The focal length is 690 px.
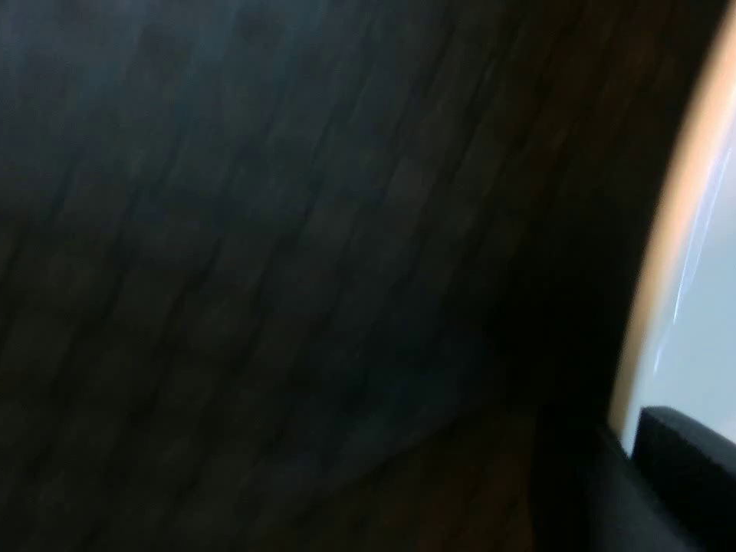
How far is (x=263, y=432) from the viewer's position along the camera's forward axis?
0.338 ft

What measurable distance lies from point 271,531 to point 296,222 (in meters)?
0.050

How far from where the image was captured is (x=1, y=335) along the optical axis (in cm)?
8.4

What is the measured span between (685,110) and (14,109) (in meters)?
0.110

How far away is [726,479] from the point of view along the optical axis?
0.293 ft

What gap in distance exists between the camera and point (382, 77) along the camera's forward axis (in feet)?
0.323

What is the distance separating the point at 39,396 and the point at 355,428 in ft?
0.155

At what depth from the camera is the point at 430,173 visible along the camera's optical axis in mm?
106

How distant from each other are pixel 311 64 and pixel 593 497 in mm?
67

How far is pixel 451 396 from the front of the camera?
11.9 centimetres

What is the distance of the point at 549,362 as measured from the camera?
127mm

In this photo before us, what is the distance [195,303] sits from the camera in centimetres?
9.3

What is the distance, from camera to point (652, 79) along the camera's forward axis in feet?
0.402

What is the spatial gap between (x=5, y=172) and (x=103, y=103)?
14mm

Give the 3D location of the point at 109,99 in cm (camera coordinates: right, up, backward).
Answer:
(-3.1, 2.2, -8.4)

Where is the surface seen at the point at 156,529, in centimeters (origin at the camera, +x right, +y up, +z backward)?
(-3.1, -3.7, -10.0)

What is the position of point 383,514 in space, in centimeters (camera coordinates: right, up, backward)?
(0.3, -4.1, -11.8)
